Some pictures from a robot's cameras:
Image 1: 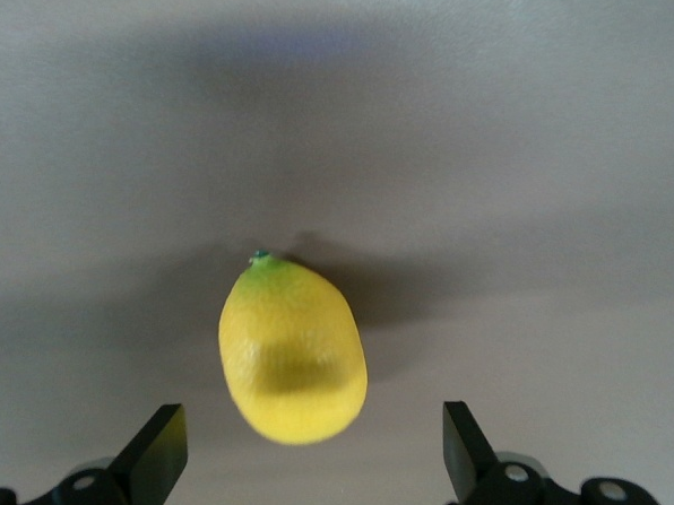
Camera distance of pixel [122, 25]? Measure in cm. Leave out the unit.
17.1

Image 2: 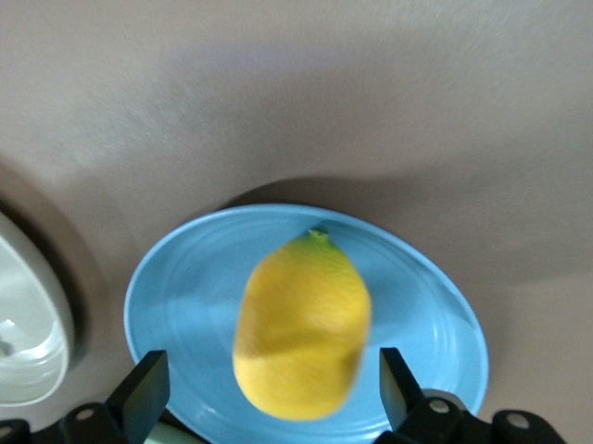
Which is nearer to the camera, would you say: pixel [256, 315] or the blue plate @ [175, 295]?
pixel [256, 315]

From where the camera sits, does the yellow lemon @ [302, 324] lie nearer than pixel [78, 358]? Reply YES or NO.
YES

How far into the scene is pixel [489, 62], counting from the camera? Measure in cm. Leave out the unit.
14.6

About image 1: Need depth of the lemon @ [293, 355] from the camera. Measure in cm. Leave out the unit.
17.9

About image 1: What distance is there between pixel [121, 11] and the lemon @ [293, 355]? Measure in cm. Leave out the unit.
15.1

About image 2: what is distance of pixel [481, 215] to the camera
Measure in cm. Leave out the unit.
17.4

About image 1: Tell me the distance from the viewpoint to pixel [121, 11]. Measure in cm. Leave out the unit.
16.9

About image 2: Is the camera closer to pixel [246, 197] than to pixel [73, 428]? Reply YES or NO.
NO

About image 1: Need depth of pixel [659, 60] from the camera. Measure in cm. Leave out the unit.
16.6

